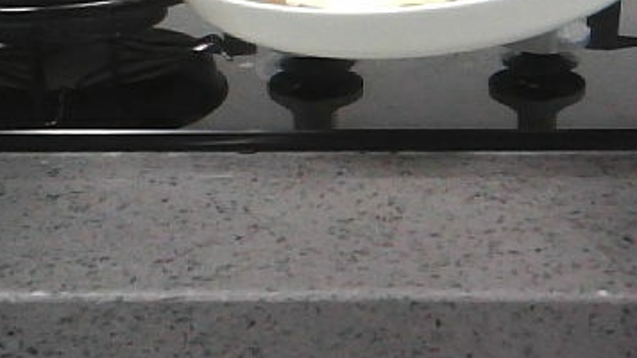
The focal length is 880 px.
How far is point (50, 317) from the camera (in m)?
0.236
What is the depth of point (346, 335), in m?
0.237
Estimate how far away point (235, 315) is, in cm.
23.5
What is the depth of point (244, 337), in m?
0.237
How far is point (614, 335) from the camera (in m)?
0.236
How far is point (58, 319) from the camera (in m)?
0.236
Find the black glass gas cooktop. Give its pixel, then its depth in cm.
(56, 18), 45.0 cm
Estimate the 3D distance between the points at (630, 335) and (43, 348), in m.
0.159
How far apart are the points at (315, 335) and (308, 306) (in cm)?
0.9
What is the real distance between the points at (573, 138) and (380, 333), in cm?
11.2
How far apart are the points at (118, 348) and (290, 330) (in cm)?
4.8
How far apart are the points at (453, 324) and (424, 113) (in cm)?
63.3
